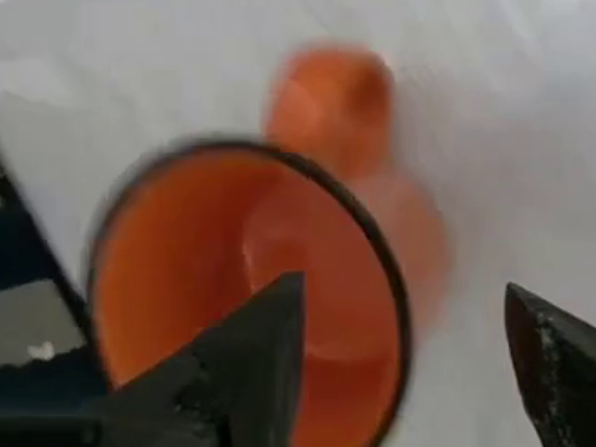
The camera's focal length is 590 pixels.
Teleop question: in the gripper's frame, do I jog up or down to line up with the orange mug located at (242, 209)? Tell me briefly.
You'd move down.
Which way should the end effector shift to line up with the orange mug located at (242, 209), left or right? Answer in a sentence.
From the hand's current position, the orange mug located at (242, 209) is to the left.
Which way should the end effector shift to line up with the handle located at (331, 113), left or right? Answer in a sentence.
From the hand's current position, the handle located at (331, 113) is to the left.
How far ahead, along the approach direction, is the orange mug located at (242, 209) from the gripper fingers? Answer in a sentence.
The axial distance from the jaws to the orange mug located at (242, 209) is 132 millimeters.
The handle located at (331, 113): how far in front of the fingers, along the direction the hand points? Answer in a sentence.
For the fingertips to be even with the handle located at (331, 113), the arm must advance 78 millimeters.
